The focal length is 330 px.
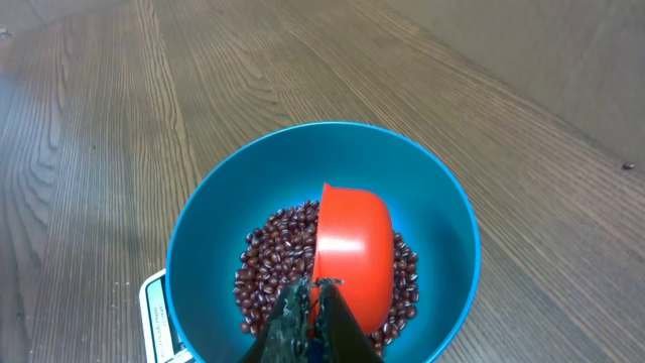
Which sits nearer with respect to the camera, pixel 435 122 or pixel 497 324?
pixel 497 324

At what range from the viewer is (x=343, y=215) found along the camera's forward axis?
0.438ft

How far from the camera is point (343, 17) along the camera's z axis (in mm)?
552

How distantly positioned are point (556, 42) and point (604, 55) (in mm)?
45

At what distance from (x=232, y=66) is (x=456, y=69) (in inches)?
12.53

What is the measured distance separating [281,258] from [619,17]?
327 millimetres

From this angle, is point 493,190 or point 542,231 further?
point 493,190

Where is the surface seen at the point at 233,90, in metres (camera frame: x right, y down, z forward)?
(-0.120, -0.124, 0.452)

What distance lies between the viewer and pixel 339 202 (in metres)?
0.140

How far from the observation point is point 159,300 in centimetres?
25.3

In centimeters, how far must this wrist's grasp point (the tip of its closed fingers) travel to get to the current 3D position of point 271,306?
12.1

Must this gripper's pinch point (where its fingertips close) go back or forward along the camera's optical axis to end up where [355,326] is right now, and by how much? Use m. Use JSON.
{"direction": "back", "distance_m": 0.028}

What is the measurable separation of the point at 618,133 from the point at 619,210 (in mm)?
78

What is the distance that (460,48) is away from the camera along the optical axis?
0.442 meters

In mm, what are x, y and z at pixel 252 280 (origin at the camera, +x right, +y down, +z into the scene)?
(-44, 66, 215)

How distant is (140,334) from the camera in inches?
10.04

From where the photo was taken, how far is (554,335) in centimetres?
21.9

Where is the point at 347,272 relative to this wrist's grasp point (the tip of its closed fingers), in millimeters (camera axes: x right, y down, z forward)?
(10, -1, 26)

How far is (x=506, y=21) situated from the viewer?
358 millimetres

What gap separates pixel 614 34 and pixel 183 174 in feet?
1.380

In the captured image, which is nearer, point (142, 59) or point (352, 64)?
point (352, 64)

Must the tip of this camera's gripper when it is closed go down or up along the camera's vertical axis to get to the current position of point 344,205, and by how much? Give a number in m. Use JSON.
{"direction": "up", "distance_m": 0.024}

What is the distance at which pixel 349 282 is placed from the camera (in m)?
0.120

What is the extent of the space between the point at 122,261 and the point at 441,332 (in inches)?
11.05

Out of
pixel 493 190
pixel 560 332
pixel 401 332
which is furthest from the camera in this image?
pixel 493 190

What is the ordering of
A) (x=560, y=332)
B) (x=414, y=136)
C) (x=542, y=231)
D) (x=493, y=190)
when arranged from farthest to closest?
(x=414, y=136) > (x=493, y=190) > (x=542, y=231) > (x=560, y=332)

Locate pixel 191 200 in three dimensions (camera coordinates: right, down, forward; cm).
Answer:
(-7.8, 1.2, 20.0)
